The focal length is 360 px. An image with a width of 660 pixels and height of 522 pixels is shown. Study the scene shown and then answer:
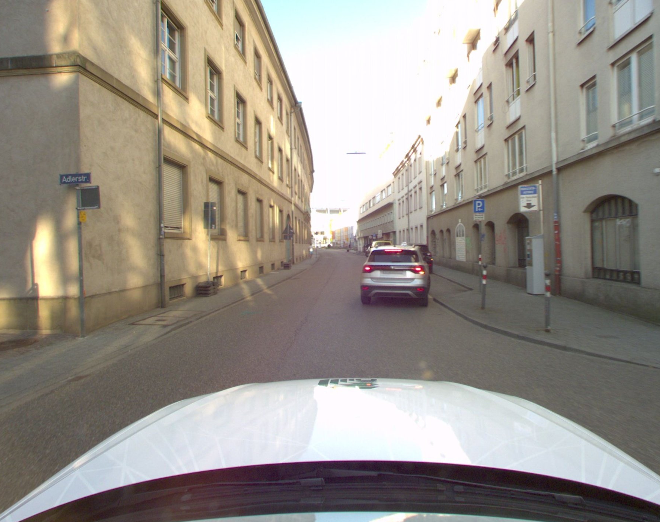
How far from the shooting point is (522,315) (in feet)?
24.0

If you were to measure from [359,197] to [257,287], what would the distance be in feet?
207

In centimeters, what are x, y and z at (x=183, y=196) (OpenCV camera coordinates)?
(-446, -197, 1105)

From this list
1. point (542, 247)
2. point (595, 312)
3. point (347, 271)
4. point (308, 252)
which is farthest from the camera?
point (308, 252)

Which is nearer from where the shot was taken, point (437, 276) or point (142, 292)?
point (142, 292)

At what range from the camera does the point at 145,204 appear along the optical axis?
9.00 meters

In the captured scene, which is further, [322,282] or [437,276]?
[437,276]

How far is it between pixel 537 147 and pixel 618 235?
13.0 feet

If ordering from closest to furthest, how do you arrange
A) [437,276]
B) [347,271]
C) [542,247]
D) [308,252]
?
1. [542,247]
2. [437,276]
3. [347,271]
4. [308,252]

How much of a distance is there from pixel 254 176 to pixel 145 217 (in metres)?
9.44

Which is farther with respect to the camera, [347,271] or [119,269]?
[347,271]

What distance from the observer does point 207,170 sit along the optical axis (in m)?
12.5

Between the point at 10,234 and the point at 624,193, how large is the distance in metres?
12.2

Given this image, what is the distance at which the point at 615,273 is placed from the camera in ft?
25.5

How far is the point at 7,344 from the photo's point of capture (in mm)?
6223

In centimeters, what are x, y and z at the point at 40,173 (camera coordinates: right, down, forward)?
(-550, -165, 699)

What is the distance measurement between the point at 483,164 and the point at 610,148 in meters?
9.76

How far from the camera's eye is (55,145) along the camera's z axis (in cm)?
701

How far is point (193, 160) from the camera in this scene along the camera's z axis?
37.8ft

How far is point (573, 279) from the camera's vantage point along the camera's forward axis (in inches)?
350

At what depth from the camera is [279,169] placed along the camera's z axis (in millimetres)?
25312

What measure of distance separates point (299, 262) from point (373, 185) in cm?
3174

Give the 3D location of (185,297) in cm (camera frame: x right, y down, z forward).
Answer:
(-424, 104, 1083)
